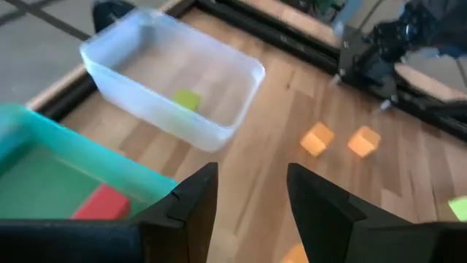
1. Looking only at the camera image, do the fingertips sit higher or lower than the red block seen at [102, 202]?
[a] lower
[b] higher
[b]
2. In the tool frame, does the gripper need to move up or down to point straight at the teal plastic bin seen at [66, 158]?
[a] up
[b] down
[b]
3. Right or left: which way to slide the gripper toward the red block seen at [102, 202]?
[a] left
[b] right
[a]
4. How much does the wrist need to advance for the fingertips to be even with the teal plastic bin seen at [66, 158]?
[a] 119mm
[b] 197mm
[a]
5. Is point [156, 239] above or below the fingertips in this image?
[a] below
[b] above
[a]
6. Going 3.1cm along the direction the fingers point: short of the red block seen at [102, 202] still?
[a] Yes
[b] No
[a]
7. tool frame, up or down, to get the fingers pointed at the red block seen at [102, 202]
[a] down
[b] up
[a]
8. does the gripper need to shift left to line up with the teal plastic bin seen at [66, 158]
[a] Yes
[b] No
[a]
